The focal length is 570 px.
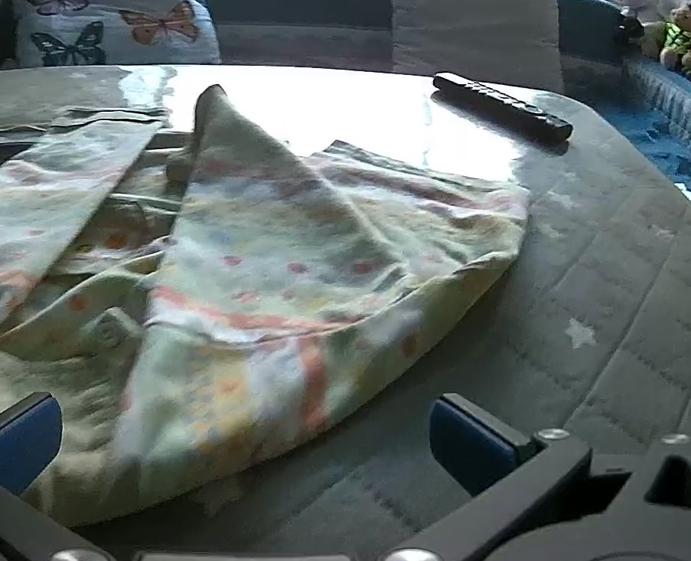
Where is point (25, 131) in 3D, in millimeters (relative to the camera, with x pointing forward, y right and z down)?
(435, -280, -134)

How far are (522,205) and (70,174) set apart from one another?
30.3 centimetres

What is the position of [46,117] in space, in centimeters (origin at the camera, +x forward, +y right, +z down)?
(46.0, -27.4, -15.3)

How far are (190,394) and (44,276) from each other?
11.9 centimetres

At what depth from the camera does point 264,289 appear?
0.276 meters

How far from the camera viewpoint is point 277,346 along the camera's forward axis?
0.772ft

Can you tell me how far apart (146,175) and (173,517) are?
0.851 ft

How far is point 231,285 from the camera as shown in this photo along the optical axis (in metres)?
0.272

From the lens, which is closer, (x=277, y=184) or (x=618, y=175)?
(x=277, y=184)

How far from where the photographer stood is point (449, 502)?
0.667ft

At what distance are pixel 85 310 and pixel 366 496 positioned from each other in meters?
0.146

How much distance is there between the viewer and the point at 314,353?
235 millimetres

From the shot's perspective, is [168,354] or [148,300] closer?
[168,354]

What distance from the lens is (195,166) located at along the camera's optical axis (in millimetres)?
341

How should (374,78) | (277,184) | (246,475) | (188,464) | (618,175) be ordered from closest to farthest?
(188,464), (246,475), (277,184), (618,175), (374,78)

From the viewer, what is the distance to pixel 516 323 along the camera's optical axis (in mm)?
294

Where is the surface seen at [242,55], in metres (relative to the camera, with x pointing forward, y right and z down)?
(1.749, -0.323, -0.741)

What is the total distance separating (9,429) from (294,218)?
0.241m

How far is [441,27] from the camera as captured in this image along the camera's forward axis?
1712mm

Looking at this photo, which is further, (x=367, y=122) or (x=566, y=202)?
(x=367, y=122)

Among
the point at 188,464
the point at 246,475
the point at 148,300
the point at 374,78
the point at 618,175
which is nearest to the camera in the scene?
the point at 188,464

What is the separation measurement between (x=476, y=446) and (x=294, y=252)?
8.01 inches

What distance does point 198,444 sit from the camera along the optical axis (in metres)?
0.180
